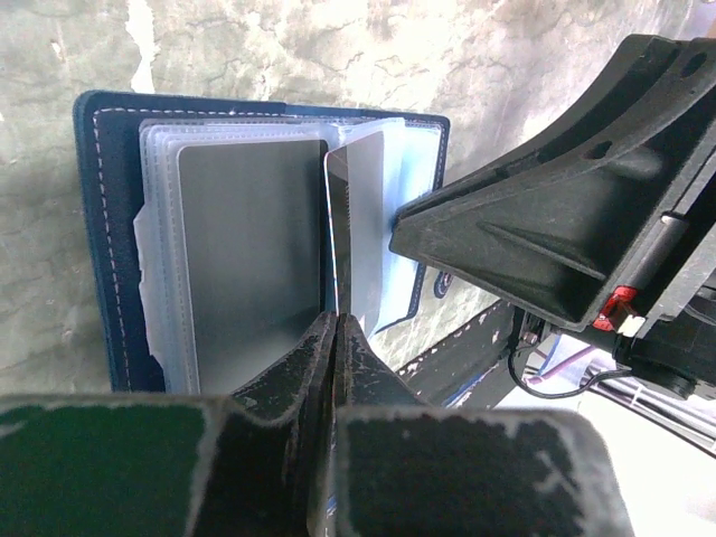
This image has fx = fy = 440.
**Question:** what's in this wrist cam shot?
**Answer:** A gripper is working at an open navy card holder with clear plastic sleeves, lying on a mottled grey surface.

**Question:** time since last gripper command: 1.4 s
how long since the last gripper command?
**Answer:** 1.4 s

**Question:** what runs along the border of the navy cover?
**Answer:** light-coloured stitching

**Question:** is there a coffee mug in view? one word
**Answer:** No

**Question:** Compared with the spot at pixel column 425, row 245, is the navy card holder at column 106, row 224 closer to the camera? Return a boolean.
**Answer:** true

